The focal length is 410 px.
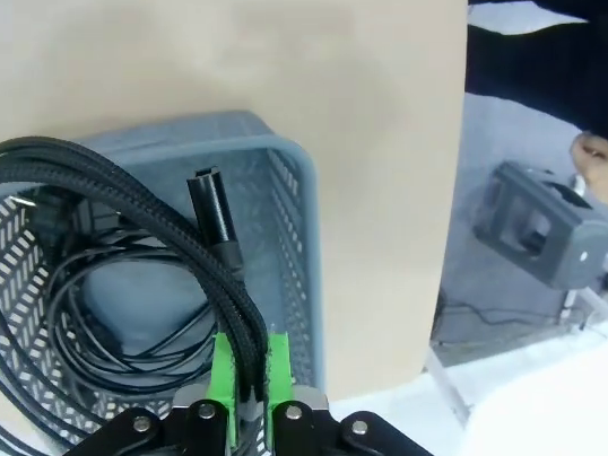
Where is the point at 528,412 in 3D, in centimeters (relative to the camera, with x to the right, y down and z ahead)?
(38.0, 31.0, 57.7)

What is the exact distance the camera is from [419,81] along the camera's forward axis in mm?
312

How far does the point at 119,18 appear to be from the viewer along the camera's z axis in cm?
24.6

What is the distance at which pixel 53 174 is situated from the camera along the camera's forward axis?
106mm

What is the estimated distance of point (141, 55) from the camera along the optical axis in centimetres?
26.3

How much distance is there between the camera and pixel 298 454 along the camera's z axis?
0.082m

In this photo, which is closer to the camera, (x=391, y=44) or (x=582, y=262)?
(x=391, y=44)

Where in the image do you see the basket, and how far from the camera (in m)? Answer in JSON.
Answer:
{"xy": [300, 229], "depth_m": 0.225}

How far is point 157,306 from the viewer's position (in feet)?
1.153

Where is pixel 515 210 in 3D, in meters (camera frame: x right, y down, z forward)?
(0.790, -0.074, 1.402)

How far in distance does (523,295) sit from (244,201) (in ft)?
5.722

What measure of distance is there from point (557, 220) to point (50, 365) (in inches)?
52.35

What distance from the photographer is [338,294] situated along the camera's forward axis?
38.9 cm

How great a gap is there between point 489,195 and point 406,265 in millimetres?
1173

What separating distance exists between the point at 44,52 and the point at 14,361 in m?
0.223

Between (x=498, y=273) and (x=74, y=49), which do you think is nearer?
(x=74, y=49)

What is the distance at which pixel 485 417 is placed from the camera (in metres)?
0.566

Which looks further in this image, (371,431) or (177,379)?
(177,379)
